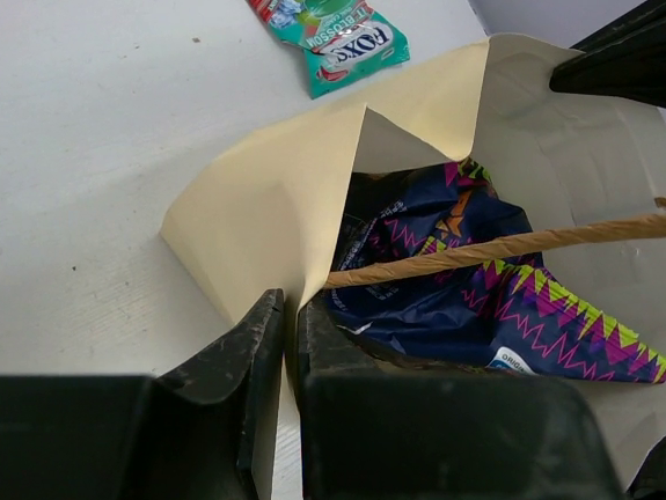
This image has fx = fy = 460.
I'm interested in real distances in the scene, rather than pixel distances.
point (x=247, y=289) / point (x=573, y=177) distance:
18.1 centimeters
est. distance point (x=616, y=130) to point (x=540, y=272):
7.7 centimeters
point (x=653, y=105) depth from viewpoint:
20.4 centimeters
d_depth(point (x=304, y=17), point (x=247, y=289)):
27.3 centimeters
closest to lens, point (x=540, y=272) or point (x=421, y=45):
Point (x=540, y=272)
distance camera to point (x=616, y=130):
22.1 centimeters
